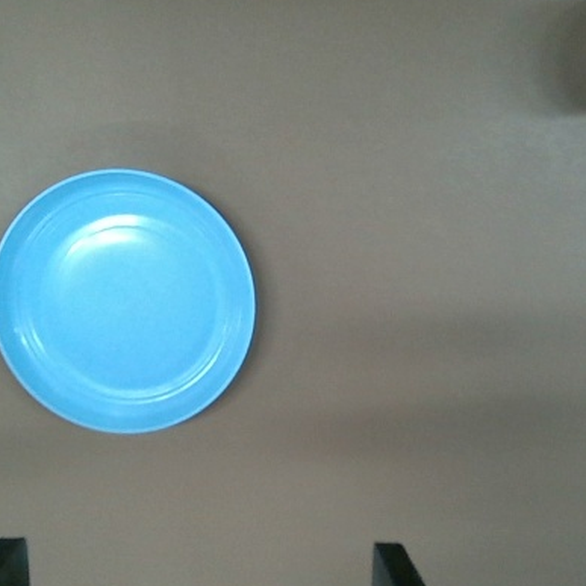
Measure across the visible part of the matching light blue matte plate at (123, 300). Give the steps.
Physical size: about 20.1 cm
Edges: (122, 170), (122, 432)
Apparent size = 432 - 170 = 262 px
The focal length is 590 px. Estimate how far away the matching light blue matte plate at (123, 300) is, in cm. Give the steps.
Depth = focal length * physical size / apparent size = 590 * 20.1 / 262 = 45.3 cm
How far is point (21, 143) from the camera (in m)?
0.438
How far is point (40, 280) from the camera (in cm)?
44.9
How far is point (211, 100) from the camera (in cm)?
43.2
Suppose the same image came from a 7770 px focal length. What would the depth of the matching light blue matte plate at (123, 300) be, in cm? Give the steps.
Depth = focal length * physical size / apparent size = 7770 * 20.1 / 262 = 596.1 cm
